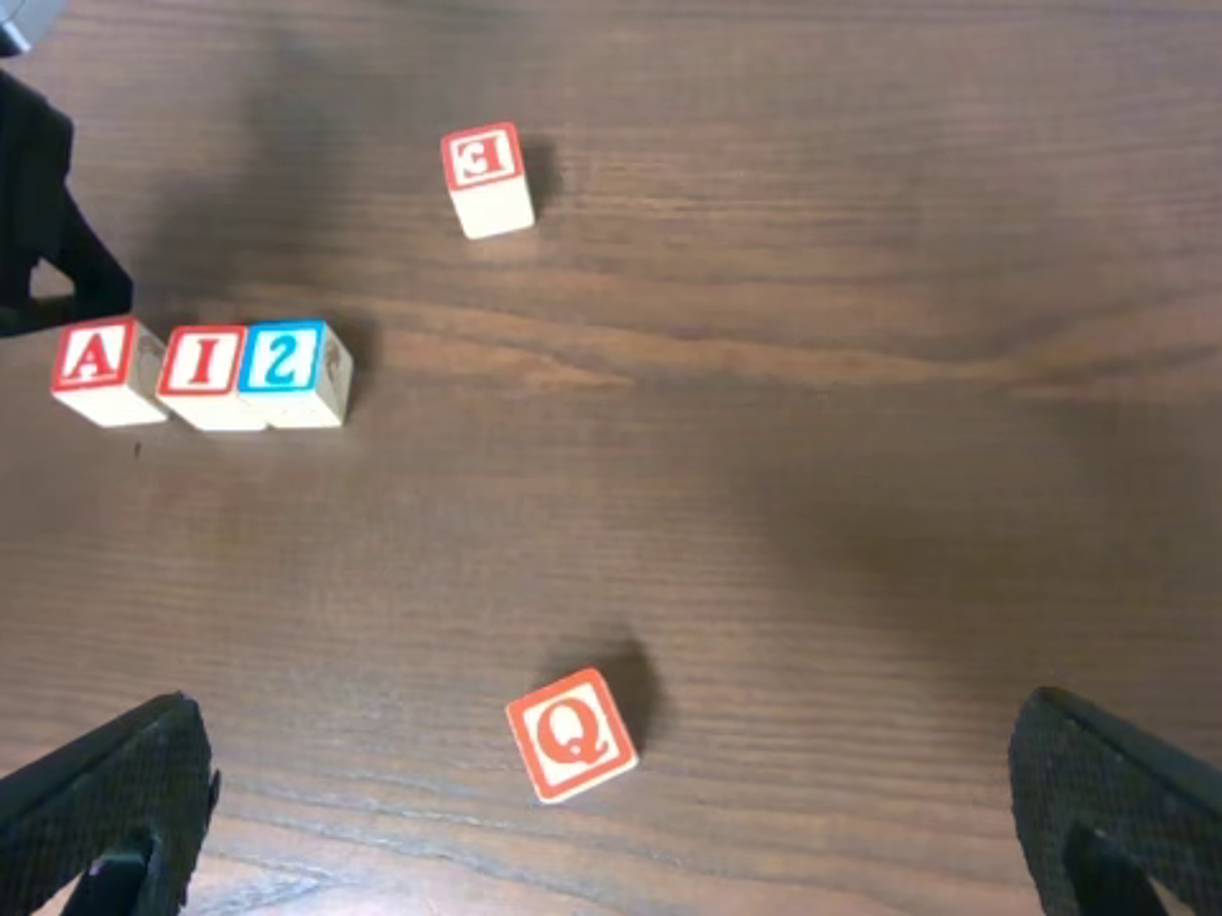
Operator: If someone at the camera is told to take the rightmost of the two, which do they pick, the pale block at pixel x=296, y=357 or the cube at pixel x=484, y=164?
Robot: The cube.
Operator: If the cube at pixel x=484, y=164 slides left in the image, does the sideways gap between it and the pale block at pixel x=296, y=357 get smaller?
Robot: Yes.
